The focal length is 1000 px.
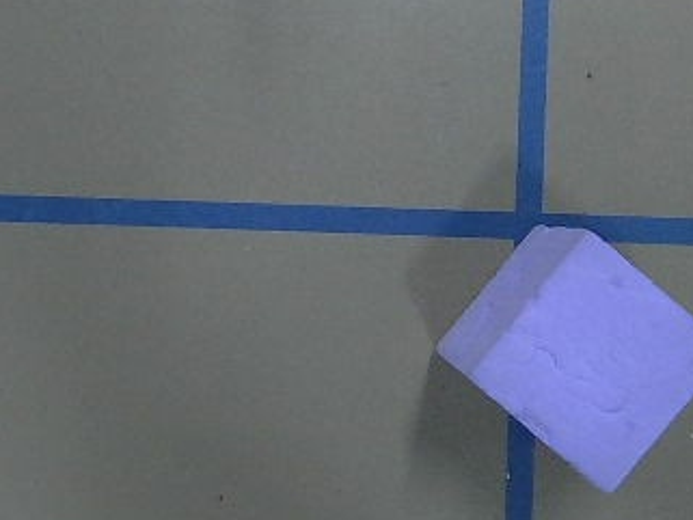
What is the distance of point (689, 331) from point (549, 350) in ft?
0.146

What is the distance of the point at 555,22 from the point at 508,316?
0.119m

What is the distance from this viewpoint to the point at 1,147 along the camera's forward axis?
35.6 cm

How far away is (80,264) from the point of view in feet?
1.186

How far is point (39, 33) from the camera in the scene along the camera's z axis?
354mm

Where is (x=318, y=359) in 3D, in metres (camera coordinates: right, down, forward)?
(-0.011, 0.036, 0.373)

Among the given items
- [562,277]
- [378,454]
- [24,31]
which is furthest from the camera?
[378,454]

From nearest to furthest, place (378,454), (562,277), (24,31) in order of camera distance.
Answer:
1. (562,277)
2. (24,31)
3. (378,454)

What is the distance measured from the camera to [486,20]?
37.1 cm

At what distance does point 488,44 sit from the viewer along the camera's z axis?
372 mm

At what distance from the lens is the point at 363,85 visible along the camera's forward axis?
368 millimetres

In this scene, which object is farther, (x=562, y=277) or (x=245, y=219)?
(x=245, y=219)

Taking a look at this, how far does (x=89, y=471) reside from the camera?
0.367 meters

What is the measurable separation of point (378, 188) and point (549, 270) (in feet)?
0.247

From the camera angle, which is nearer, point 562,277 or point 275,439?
point 562,277

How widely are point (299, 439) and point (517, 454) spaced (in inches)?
3.18

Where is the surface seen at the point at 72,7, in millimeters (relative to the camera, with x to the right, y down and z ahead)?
(-101, -93, 355)

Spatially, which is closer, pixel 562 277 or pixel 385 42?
pixel 562 277

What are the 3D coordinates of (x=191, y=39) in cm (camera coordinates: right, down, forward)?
(-5.7, -8.1, 36.0)

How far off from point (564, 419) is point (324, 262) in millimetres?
102

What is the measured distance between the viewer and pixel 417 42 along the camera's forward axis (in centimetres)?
36.9

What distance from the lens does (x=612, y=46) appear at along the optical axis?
14.83 inches

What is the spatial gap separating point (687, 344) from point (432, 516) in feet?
0.379
